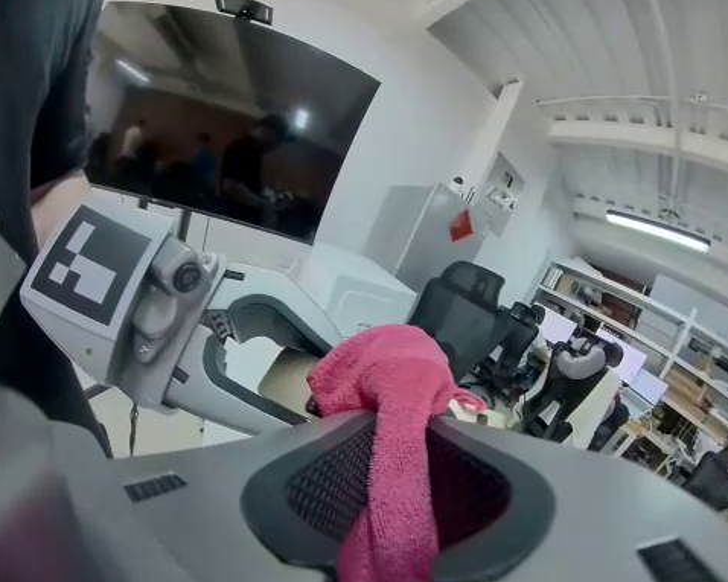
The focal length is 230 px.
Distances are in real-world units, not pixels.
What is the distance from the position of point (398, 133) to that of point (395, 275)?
1.04 meters

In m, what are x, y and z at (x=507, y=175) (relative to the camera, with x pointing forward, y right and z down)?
(1.577, 1.169, -0.988)

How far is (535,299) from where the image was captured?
2.69 metres

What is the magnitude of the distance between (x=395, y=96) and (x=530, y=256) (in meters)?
2.37

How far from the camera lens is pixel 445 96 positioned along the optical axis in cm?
138.9

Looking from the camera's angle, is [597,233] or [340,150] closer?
[340,150]

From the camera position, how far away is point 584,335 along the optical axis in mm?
1062

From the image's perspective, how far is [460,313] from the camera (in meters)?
1.06

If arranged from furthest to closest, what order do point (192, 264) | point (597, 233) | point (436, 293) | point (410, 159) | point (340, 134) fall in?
1. point (597, 233)
2. point (410, 159)
3. point (436, 293)
4. point (340, 134)
5. point (192, 264)

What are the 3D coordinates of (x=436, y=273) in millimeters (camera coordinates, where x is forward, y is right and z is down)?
(1303, 422, -106)

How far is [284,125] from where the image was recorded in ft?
2.35

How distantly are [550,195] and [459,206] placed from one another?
211.3 cm

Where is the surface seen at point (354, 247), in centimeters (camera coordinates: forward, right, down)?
(167.4, -7.6, -31.6)

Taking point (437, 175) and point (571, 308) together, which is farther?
point (571, 308)

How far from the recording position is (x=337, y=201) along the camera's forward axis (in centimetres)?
151.3

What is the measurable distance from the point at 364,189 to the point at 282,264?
74.6 cm

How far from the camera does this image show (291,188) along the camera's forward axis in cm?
81.5

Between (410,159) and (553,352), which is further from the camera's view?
(410,159)

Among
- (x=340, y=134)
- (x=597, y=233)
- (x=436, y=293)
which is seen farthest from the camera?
(x=597, y=233)

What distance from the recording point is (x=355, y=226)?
5.301 feet

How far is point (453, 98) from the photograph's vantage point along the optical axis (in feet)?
4.61

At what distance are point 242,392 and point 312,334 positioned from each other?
0.187 feet

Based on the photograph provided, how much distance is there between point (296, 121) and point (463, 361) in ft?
3.89
